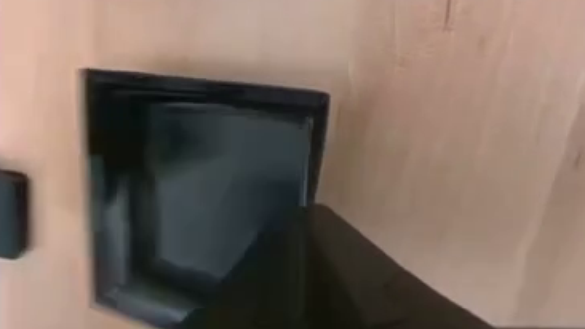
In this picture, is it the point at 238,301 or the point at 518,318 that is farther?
the point at 518,318

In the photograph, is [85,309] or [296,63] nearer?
[296,63]

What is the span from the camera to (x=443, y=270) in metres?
0.11

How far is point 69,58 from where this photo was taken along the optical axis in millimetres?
122

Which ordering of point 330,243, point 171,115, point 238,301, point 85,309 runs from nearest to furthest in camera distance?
point 238,301 → point 330,243 → point 171,115 → point 85,309

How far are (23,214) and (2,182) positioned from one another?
0.034 feet

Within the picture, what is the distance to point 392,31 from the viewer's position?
0.10m

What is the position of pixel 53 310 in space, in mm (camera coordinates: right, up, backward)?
(-67, -41, -142)

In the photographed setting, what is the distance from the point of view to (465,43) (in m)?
0.10

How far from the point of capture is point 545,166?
0.10m

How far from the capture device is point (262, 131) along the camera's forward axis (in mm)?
104

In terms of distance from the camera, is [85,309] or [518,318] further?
[85,309]

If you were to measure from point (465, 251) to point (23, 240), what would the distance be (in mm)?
114

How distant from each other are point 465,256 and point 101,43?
0.307 ft

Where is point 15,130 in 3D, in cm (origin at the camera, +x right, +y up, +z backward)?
(-7.4, 0.9, -13.2)

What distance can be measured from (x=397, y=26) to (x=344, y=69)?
13mm

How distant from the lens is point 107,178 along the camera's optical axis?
0.11 m

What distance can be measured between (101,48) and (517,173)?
0.09 meters

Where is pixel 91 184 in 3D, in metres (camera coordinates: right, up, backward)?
(-0.045, -0.004, -0.114)

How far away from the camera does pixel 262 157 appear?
10.5 cm

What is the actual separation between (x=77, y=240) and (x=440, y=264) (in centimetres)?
9.1

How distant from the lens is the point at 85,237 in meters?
0.14

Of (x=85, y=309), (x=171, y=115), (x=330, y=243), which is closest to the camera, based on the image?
(x=330, y=243)
